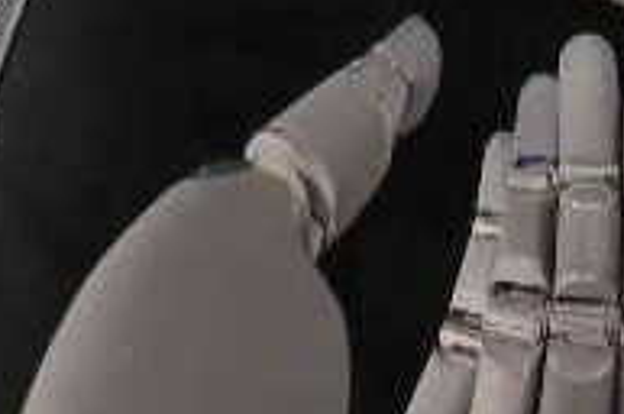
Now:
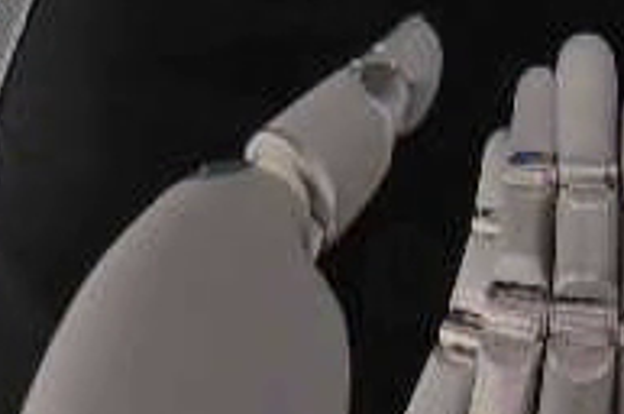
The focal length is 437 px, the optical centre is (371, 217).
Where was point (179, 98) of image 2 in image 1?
[183, 67]
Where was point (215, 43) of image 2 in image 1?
[220, 14]
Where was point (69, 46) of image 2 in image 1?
[74, 11]
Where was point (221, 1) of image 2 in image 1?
out of view
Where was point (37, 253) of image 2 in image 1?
[37, 215]
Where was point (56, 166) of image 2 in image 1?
[58, 129]
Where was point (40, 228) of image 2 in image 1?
[41, 189]
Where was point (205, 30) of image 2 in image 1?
[210, 1]
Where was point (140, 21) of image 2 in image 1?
out of view
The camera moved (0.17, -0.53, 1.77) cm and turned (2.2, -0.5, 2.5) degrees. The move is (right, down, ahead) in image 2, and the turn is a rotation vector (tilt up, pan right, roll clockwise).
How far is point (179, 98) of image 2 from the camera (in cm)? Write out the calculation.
Same point in image 1: (183, 67)
Lens distortion: too large to triangulate
Estimated depth ≈ 91.2 cm
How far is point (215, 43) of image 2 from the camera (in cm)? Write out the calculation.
Same point in image 1: (220, 14)
Lens distortion: too large to triangulate
Estimated depth ≈ 93.2 cm
